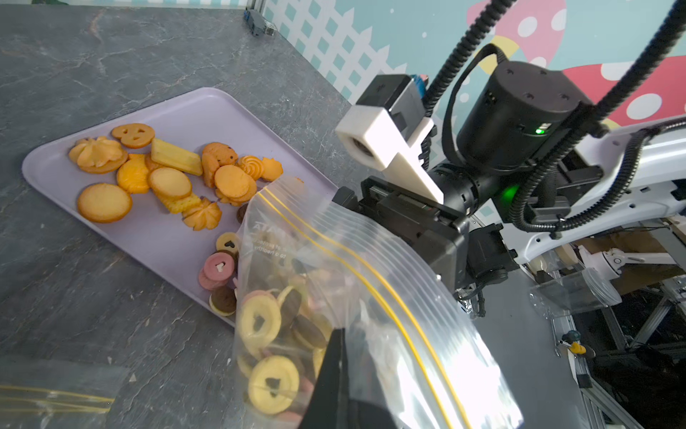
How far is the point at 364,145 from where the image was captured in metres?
0.122

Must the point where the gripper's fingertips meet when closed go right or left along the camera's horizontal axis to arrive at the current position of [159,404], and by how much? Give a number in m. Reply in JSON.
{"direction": "left", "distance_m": 0.163}

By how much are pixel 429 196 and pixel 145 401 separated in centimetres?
28.3

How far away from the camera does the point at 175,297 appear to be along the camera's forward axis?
0.250 m

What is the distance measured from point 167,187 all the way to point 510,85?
332 mm

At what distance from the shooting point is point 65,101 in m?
0.284

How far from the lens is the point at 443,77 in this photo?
0.424 ft

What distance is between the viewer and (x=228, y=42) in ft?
1.675

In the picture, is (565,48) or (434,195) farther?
(565,48)

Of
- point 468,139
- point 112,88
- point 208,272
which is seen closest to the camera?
point 468,139

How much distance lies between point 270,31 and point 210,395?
698mm

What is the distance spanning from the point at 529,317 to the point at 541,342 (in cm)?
5.5

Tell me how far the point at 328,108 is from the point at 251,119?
0.229 metres

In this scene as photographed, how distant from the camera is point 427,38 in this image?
0.564 meters

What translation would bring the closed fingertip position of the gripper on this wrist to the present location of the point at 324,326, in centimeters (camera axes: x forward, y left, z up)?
(1.2, 1.0, 0.1)

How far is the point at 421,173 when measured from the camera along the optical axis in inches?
5.84

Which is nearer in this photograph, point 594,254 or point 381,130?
point 381,130

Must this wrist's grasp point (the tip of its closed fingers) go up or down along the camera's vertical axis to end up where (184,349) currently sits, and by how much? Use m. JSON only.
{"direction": "down", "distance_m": 0.080}

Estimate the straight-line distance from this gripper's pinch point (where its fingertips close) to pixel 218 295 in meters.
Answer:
0.215

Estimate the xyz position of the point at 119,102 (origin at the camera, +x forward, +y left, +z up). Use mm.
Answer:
(319, 302, 130)

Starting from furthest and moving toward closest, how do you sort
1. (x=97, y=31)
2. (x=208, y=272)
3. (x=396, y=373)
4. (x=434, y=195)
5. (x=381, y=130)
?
1. (x=97, y=31)
2. (x=208, y=272)
3. (x=434, y=195)
4. (x=381, y=130)
5. (x=396, y=373)

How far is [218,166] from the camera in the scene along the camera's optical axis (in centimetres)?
31.1

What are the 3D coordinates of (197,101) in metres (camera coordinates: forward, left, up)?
(0.385, 0.239, 0.160)

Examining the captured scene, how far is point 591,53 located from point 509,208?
1.667ft

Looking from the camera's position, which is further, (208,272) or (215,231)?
(215,231)

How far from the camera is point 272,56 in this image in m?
0.577

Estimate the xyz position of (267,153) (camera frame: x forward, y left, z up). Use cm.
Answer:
(41.3, 13.5, 8.8)
